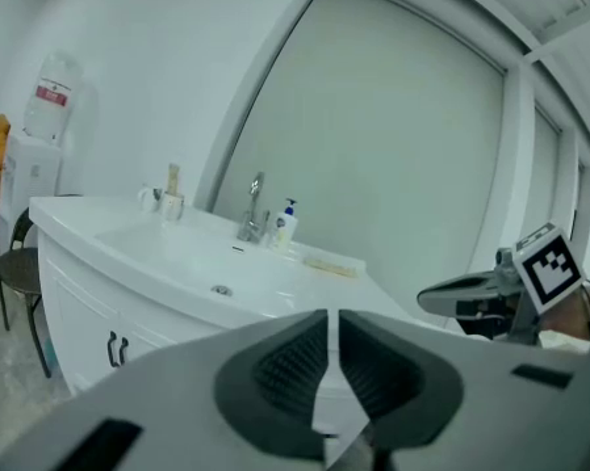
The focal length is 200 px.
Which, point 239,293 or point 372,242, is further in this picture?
point 372,242

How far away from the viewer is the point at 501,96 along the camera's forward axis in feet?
2.53

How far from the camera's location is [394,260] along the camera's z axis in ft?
3.21

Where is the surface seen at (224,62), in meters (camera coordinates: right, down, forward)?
(-0.347, -0.735, 0.679)

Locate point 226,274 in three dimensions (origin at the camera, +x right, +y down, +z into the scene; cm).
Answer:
(-23.8, 13.7, 69.2)

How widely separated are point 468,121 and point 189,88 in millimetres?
1576

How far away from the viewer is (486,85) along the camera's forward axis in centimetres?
76.9

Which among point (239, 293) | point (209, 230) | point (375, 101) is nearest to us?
point (239, 293)

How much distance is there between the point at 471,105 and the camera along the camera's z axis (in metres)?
0.81

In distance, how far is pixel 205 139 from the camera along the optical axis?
739 mm

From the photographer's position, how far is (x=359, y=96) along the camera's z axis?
2.749 ft

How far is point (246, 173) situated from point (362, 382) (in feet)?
3.08

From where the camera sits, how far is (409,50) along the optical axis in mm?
768

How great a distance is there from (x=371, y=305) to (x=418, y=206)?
70.7 cm

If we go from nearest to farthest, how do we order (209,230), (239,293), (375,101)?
(239,293) < (209,230) < (375,101)

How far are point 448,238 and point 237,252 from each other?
44.52 inches

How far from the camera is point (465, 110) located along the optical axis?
0.82 meters

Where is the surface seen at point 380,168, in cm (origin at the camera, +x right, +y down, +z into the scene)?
(42.6, -33.9, 89.9)

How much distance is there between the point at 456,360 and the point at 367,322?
45 mm

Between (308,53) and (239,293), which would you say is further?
(308,53)

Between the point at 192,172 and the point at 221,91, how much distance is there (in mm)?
359

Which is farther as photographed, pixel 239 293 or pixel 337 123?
pixel 337 123

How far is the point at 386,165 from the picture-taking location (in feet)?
2.94
